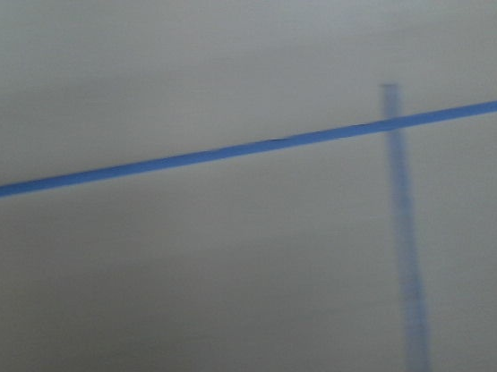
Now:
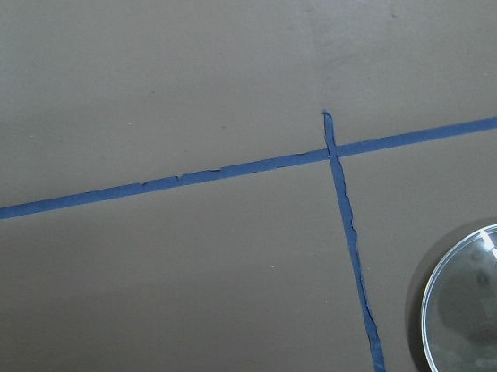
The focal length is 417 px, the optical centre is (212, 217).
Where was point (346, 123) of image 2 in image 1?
[406, 95]
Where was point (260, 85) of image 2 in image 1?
[325, 54]
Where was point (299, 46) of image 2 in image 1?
[364, 15]
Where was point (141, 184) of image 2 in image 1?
[207, 152]
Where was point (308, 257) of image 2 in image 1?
[365, 224]
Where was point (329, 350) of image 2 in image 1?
[379, 308]
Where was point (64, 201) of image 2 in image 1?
[133, 168]
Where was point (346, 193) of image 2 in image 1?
[402, 164]
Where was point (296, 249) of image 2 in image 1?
[354, 216]
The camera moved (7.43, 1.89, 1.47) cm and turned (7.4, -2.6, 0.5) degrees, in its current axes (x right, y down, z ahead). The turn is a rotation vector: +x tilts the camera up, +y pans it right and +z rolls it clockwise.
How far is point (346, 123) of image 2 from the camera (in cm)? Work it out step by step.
Same point in image 1: (406, 95)
Lens distortion: small
Without the rotation = (406, 95) rotated by (-7.4, 2.6, -0.5) degrees = (423, 148)
Shift in x = 423 - 346 = 77 px
Pixels from centre = 423 - 212 = 211 px
Depth = (focal length · move right - pixels from centre · move ahead) / shift = (417 · 7.43 - 211 · 1.47) / 77 = (3098.31 - 310.17) / 77 = 2788.14 / 77 = 36.2 cm
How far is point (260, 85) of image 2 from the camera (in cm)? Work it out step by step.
Same point in image 1: (325, 54)
Lens distortion: small
Without the rotation = (325, 54) rotated by (-7.4, 2.6, -0.5) degrees = (339, 111)
Shift in x = 339 - 260 = 79 px
Pixels from centre = 339 - 212 = 127 px
Depth = (focal length · move right - pixels from centre · move ahead) / shift = (417 · 7.43 - 127 · 1.47) / 79 = (3098.31 - 186.69) / 79 = 2911.62 / 79 = 36.9 cm
